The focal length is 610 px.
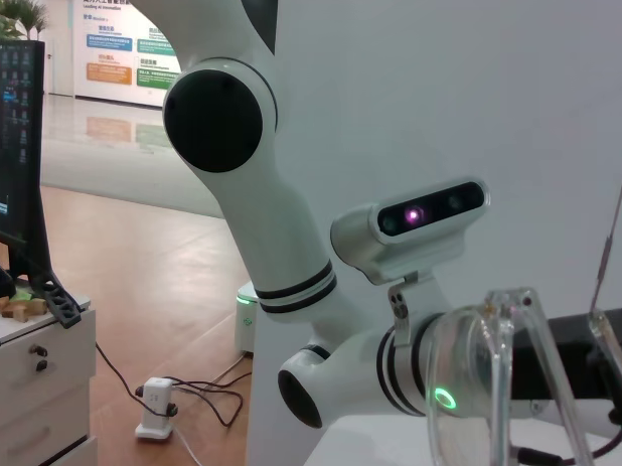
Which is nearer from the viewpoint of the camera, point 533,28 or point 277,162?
point 533,28

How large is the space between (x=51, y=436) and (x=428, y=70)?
110.8 centimetres

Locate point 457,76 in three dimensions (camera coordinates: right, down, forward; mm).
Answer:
(151, -161, 630)

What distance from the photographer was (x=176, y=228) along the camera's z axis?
364.5cm

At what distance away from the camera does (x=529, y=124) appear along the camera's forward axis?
613 mm

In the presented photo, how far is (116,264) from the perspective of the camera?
299.2 cm

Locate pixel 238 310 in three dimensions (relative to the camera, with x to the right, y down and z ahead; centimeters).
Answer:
(-26.5, 28.2, 221.3)

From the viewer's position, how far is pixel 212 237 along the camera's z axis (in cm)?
358.1

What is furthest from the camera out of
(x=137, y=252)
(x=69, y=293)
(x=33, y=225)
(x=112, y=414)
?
(x=137, y=252)

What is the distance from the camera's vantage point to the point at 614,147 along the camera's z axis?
0.587 m

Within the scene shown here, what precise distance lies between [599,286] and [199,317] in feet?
6.839

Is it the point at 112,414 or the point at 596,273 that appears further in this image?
the point at 112,414

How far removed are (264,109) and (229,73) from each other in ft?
0.094

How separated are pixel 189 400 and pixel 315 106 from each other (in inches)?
58.58

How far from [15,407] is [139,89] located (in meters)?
6.522

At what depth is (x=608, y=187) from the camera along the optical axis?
1.959 ft

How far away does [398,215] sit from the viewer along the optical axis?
1.110ft

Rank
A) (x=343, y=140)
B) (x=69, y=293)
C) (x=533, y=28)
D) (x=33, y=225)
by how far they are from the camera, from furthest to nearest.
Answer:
(x=69, y=293), (x=33, y=225), (x=343, y=140), (x=533, y=28)

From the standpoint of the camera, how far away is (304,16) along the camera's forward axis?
680 millimetres

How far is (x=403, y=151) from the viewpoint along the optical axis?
670mm

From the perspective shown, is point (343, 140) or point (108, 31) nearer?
point (343, 140)

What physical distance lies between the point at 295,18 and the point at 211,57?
33.5 centimetres

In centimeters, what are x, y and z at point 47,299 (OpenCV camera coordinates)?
(-53.4, 13.5, 124.8)
